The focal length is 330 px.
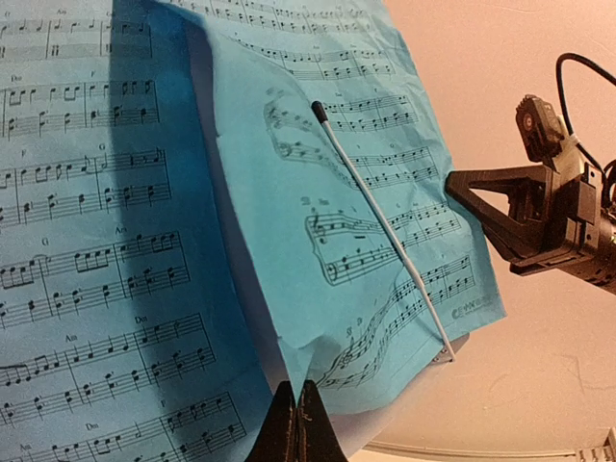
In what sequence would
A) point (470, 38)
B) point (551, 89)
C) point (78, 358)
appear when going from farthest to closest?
point (470, 38)
point (551, 89)
point (78, 358)

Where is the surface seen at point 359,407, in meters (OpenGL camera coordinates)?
(0.027, -0.082, -0.130)

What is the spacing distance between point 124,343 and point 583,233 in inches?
9.68

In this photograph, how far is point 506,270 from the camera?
46.5cm

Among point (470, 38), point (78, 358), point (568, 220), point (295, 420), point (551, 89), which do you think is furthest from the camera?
point (470, 38)

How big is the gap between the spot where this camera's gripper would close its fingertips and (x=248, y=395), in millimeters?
49

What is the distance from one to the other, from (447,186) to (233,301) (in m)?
0.159

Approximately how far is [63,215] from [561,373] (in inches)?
27.99

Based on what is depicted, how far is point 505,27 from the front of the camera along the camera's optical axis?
1.269 feet

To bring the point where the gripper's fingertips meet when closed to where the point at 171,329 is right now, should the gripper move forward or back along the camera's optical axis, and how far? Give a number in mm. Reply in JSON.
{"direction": "forward", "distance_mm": 28}

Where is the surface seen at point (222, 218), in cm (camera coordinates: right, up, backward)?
(-3.4, 0.3, -14.2)

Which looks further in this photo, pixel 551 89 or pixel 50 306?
pixel 551 89

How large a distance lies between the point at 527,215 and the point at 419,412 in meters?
0.551

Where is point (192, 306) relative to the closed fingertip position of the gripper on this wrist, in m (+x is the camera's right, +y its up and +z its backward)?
(-0.044, 0.019, -0.036)

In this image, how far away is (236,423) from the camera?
12.2 centimetres

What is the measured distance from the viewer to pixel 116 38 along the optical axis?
12.2cm

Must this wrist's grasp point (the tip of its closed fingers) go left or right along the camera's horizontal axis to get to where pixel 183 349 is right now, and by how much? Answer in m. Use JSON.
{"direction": "left", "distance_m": 0.047}

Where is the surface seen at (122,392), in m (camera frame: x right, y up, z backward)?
(-0.067, -0.064, -0.101)

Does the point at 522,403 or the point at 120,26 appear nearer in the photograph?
the point at 120,26

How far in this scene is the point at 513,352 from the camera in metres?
0.469

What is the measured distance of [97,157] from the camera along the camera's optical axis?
114 mm

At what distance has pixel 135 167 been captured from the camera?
12.5 centimetres

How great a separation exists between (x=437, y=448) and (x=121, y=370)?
0.716 meters

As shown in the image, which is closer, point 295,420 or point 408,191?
point 295,420

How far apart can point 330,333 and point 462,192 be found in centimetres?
14.5

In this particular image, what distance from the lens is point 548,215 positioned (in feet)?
0.583

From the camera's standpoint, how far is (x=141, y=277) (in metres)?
0.119
